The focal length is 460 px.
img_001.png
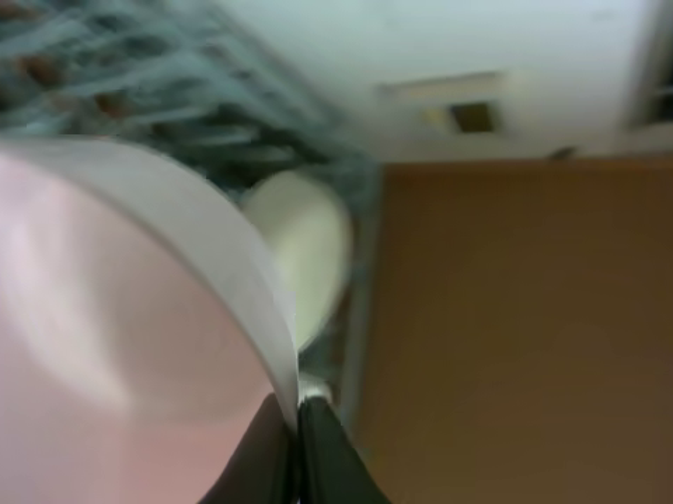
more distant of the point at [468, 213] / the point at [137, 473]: point at [468, 213]
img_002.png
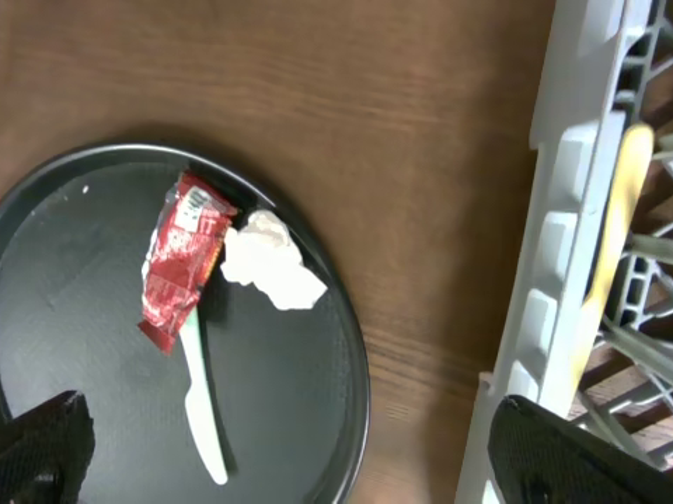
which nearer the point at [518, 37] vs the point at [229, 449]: point at [518, 37]
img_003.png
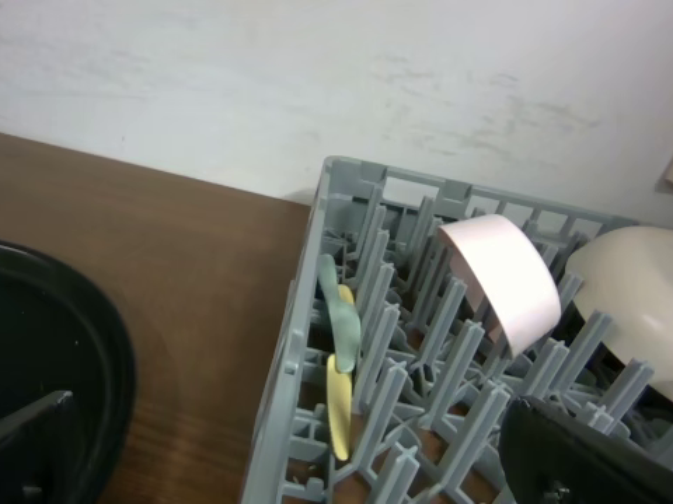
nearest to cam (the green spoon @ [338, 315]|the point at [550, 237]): green spoon @ [338, 315]
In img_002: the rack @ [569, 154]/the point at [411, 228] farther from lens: point at [411, 228]
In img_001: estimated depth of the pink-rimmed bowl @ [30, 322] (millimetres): 132
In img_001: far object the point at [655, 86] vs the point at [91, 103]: point at [655, 86]
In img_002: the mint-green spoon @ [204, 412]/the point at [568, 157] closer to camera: point at [568, 157]
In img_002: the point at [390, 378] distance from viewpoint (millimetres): 328
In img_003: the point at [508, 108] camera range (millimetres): 557
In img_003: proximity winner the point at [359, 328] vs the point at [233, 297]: point at [359, 328]
